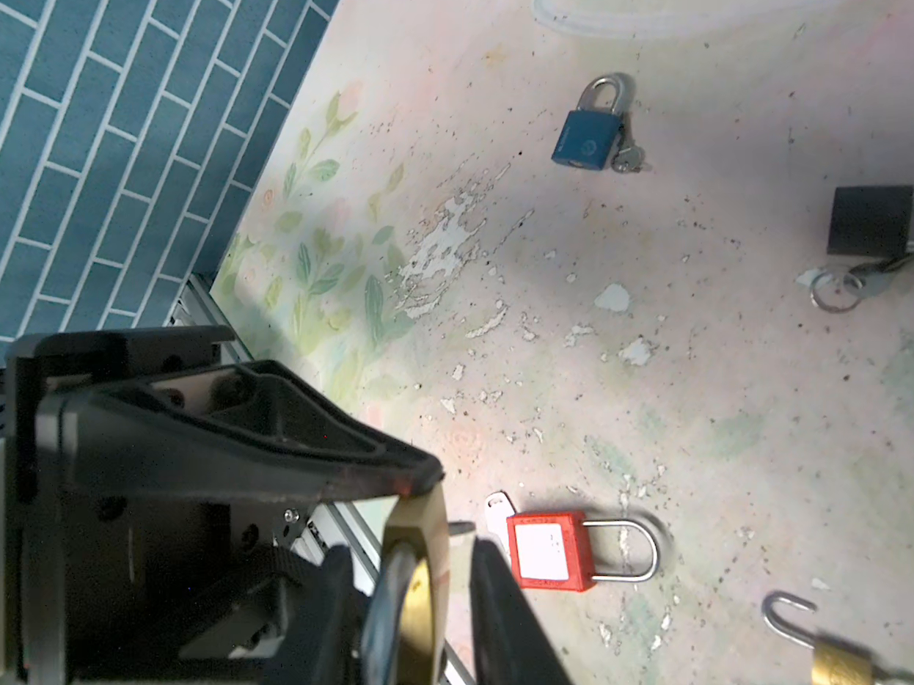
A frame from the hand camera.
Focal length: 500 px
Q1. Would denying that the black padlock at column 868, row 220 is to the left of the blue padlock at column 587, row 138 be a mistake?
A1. No

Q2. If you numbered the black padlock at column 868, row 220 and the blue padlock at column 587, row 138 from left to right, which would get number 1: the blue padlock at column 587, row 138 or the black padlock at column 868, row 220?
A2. The blue padlock

